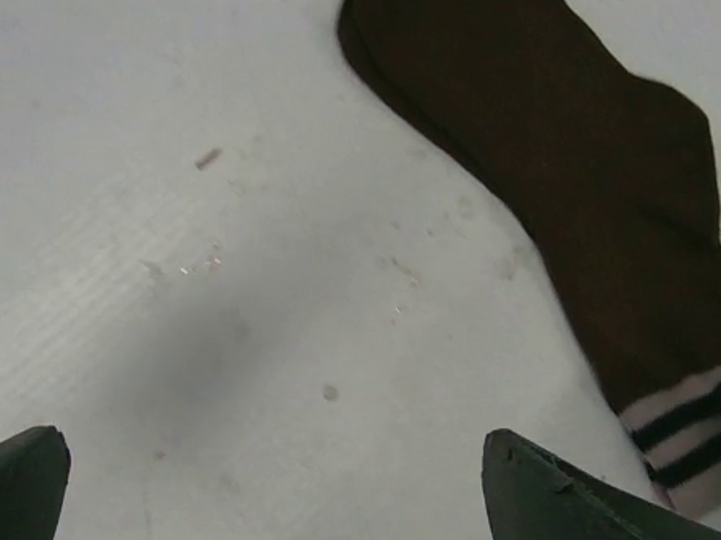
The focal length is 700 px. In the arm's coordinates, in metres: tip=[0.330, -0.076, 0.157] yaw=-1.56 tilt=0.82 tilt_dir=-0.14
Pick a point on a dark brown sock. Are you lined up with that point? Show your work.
Dark brown sock: at (472, 49)
Going straight down, the gripper lands at: (229, 375)
Offset right in the picture ≈ 0.104 m
Offset up in the picture ≈ 0.140 m
Picture right, in the arm's axes = (cos(yaw), sin(yaw)) = (cos(-1.56), sin(-1.56)) = (0.011, -1.000)
Picture up, in the arm's axes = (-sin(yaw), cos(yaw)) = (1.000, 0.011)
Move = offset right × picture right + offset up × picture up = 0.104 × (0.011, -1.000) + 0.140 × (1.000, 0.011) = (0.141, -0.102) m
New position = tip + move = (0.330, -0.076) + (0.141, -0.102) = (0.471, -0.178) m
Length of the move = √(0.141² + (-0.102)²) = 0.174 m
Lined up (within 0.02 m)? 0.174 ≥ 0.02, so no
